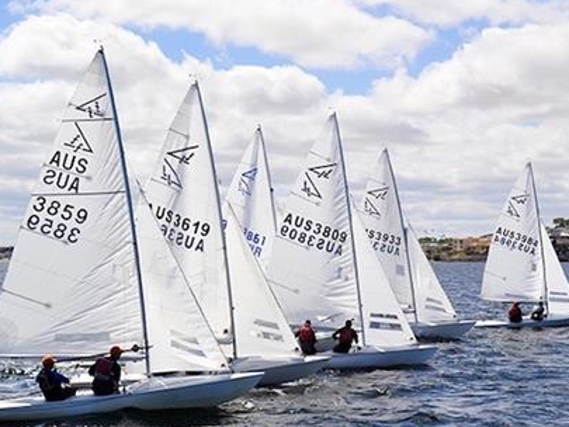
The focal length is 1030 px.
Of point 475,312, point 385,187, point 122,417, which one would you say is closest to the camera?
point 122,417

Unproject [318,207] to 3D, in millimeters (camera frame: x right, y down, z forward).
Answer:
(1138, -213, 34722)

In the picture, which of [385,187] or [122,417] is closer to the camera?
[122,417]

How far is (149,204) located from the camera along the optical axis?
29.9 meters

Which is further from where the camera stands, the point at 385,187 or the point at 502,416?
the point at 385,187

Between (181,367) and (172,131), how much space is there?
7.81 meters

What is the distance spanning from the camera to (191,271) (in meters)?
30.2

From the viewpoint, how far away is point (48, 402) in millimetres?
23670

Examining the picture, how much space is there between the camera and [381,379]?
31.6 meters

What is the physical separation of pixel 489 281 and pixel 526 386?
60.4ft

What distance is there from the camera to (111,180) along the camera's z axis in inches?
974

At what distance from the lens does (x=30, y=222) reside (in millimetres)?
24416

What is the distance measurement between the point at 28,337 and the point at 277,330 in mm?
7682

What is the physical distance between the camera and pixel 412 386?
3042 cm

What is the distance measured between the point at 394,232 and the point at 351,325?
8321 millimetres

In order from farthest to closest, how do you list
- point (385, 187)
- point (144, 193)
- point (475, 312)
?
point (475, 312) → point (385, 187) → point (144, 193)

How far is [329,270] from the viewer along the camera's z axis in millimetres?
34256

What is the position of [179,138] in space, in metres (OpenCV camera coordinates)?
(-3.03, -2.18, 30.19)

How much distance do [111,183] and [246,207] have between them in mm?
14932

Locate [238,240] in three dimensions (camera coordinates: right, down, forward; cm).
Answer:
(-133, 79, 3045)

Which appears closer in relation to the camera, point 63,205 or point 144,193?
point 63,205

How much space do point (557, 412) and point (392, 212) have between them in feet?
52.9

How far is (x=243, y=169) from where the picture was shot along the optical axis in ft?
131
